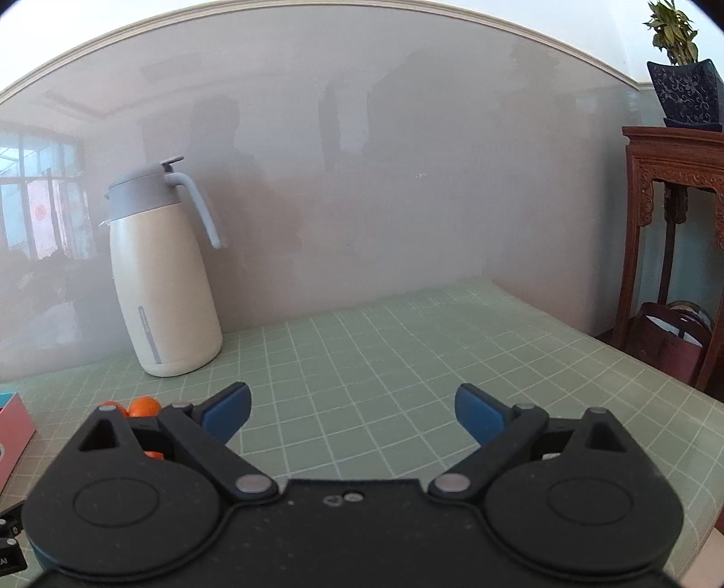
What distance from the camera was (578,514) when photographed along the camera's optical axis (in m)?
0.04

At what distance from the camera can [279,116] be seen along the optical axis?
43.3 cm

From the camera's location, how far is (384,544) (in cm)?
4.2

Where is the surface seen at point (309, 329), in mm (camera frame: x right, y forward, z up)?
(-62, 464, -31)

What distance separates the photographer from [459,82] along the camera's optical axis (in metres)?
0.49

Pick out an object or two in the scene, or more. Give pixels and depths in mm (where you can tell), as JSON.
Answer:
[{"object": "green checked cloth", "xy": [407, 344], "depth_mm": 404}, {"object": "carved wooden stand", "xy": [668, 253]}]

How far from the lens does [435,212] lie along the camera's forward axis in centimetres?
54.7

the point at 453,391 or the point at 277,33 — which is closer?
the point at 453,391

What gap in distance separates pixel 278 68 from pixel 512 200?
48.6 centimetres

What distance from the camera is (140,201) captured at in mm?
319

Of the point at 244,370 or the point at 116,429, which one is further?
the point at 244,370

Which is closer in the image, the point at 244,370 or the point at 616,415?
the point at 616,415

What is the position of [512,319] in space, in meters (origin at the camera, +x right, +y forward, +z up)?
(0.218, 0.430, -0.016)

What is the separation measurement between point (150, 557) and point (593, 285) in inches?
38.44

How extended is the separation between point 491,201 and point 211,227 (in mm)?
484

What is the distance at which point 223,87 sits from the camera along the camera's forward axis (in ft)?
1.29

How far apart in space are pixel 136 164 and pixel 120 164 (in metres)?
0.03

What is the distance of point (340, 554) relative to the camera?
4.0 cm
